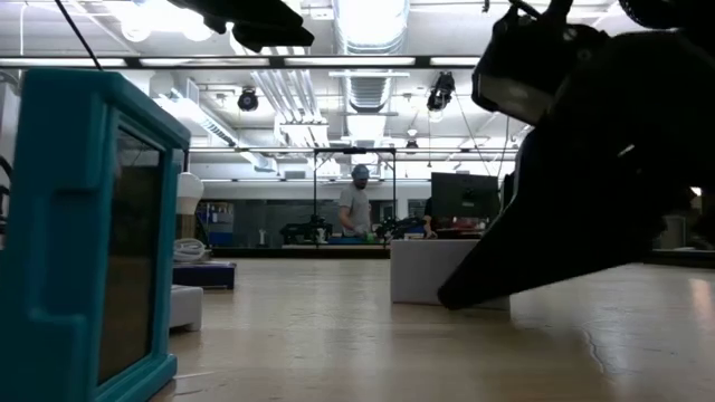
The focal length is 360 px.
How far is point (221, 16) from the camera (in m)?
0.305
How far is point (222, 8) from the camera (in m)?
0.305
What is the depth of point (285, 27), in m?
0.318
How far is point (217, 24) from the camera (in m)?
0.370
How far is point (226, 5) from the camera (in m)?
0.305
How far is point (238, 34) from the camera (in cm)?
40.8
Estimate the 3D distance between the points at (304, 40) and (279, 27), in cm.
5.3
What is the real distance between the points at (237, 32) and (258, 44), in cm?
3.1
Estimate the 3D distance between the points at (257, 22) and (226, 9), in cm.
2.6
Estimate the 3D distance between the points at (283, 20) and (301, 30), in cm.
5.8
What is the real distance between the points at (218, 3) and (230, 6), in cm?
1.0
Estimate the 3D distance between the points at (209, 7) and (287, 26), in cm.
6.4
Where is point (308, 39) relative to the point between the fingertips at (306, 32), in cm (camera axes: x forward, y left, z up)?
2.5, 0.1, 0.5
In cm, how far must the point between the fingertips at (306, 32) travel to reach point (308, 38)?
2.5
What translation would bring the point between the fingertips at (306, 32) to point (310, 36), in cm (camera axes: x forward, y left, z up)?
2.4, 0.0, 0.8
